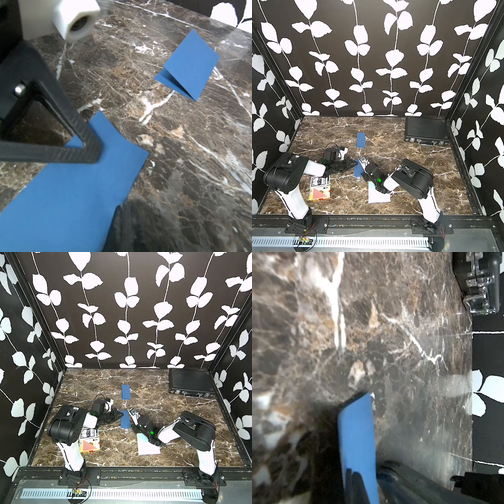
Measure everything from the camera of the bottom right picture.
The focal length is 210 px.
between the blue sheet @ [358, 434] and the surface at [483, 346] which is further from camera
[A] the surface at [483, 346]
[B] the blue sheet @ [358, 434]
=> A
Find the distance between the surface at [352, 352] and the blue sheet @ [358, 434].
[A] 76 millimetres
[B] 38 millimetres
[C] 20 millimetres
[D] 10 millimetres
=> B
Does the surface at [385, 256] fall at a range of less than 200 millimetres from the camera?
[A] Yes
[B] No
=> A
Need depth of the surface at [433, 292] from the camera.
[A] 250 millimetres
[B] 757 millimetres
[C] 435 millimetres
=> A
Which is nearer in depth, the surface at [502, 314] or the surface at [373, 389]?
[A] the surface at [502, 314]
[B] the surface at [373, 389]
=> B
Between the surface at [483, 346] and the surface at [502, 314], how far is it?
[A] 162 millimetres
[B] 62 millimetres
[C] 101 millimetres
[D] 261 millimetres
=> C
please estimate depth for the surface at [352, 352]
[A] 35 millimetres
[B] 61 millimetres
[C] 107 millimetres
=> C
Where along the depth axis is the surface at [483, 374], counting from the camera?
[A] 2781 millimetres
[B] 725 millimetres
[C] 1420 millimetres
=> B
